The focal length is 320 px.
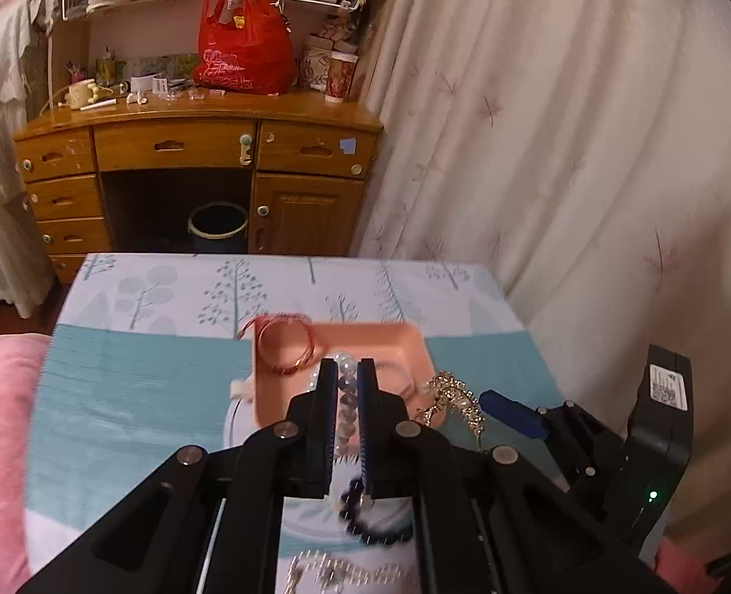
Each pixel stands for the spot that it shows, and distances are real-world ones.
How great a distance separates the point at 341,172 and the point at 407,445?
37.89 inches

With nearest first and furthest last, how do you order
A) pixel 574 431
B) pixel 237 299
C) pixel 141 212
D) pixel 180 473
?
pixel 180 473 < pixel 574 431 < pixel 237 299 < pixel 141 212

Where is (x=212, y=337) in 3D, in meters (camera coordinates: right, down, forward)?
(-0.178, 0.048, 0.336)

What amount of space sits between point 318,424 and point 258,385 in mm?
233

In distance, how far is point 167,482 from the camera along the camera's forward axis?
0.052m

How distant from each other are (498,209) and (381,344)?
0.385 meters

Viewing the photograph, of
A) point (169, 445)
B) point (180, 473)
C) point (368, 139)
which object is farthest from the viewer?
point (368, 139)

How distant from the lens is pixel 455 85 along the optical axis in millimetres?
553

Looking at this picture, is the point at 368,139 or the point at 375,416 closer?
the point at 375,416

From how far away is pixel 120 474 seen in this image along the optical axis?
196 millimetres

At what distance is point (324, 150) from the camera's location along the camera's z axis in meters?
0.861

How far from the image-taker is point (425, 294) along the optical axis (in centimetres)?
48.7

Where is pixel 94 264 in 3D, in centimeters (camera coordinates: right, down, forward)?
(-40.1, -4.4, 33.9)

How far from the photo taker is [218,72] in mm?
721

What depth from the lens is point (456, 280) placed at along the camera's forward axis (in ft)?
1.748

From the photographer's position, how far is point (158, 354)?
0.297 metres

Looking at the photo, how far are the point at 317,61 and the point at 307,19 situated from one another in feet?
0.754

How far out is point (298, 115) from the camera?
2.508ft

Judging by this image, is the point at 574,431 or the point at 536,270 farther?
the point at 536,270

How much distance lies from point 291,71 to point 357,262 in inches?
33.10

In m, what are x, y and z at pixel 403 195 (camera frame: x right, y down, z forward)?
(0.104, -0.269, 0.805)

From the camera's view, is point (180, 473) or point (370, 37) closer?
point (180, 473)
